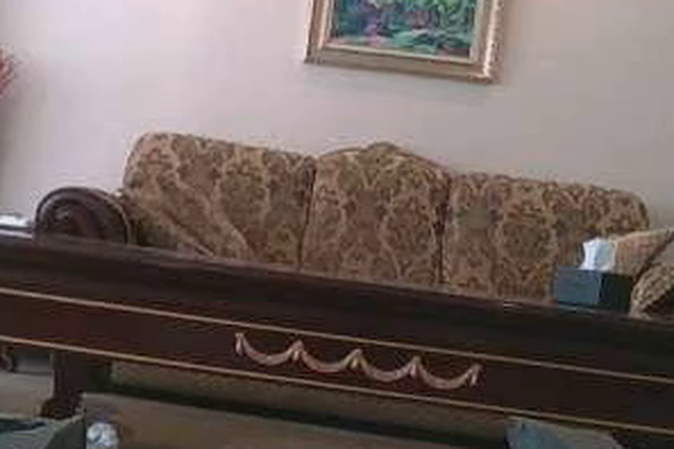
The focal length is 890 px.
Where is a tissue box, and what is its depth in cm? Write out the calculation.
Location: (577, 286)
Opposite edges: (552, 284), (628, 293)
Apparent size = sqrt((628 - 552)^2 + (293 - 284)^2) = 77 px
Physical size ≈ 15.8 cm
Distance from the camera = focal length * physical size / apparent size = 890 * 15.8 / 77 = 182.6 cm
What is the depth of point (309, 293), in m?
1.613
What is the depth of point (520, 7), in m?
3.650
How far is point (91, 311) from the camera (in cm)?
166.0
